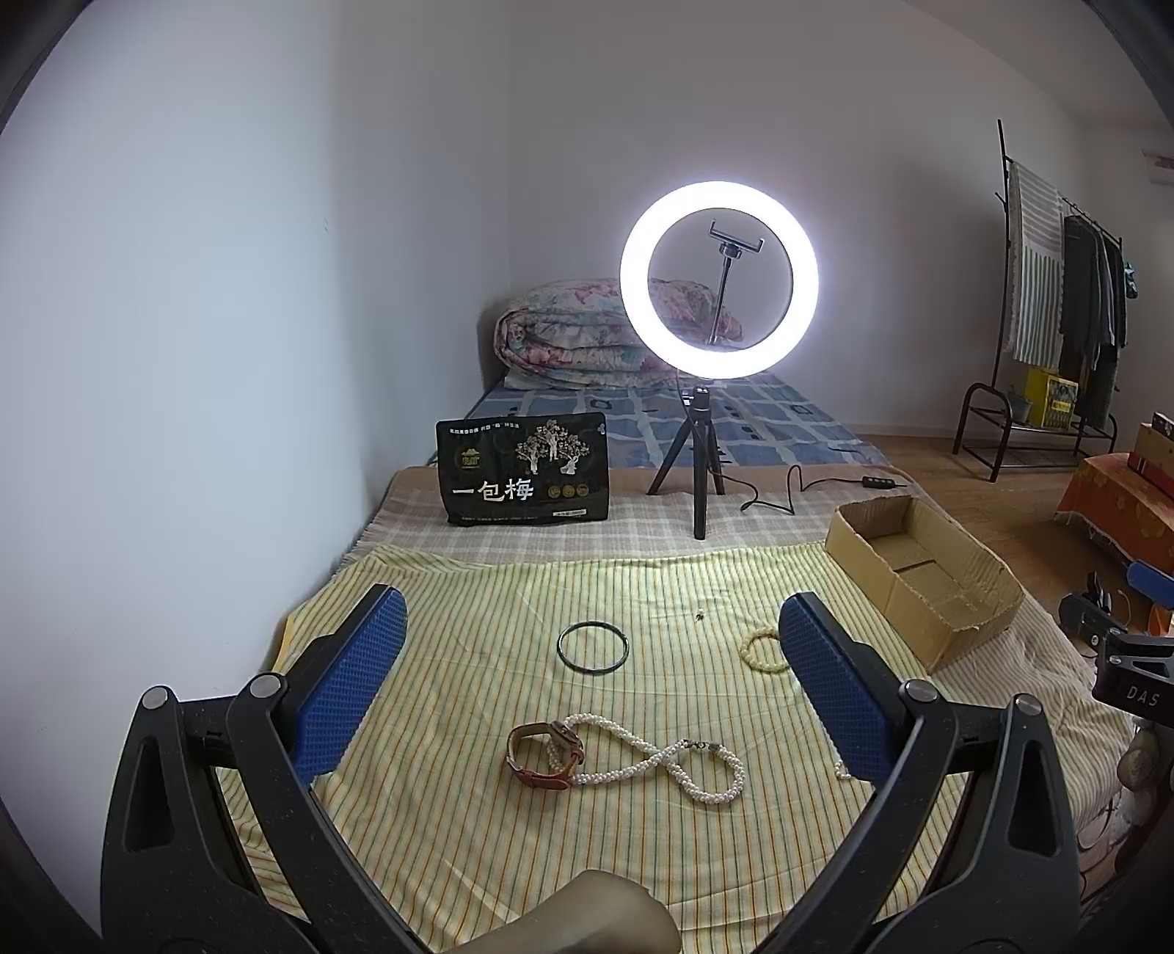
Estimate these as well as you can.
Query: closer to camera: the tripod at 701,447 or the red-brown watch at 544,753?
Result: The red-brown watch is closer.
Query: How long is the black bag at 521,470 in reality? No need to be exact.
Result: Roughly 24 cm.
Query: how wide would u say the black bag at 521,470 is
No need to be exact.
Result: The black bag at 521,470: about 15 cm.
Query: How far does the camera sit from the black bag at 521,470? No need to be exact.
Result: Its depth is about 62 cm.
